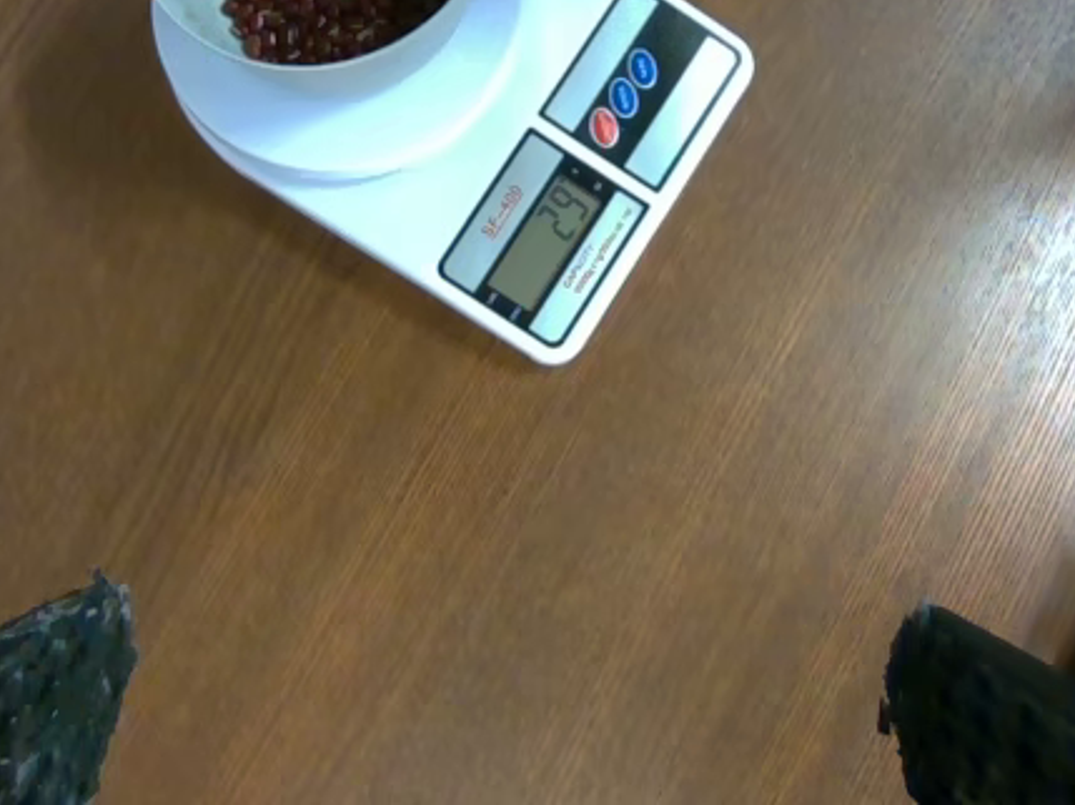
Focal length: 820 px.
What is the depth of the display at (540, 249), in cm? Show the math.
Actual span ≈ 5.1 cm
Edge pixels: (509, 299), (579, 189)
Apparent span = √((579 − 509)² + (299 − 189)²) = 130 px
Depth = focal length × actual span / apparent span = 820 × 5.1 / 130 = 32.2 cm
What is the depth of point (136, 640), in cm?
31.3
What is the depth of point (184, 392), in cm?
32.7
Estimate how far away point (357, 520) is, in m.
0.318
